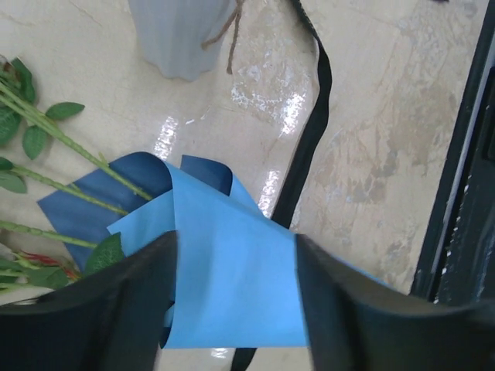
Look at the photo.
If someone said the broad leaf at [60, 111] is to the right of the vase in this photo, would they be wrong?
yes
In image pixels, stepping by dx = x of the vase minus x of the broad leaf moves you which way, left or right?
right
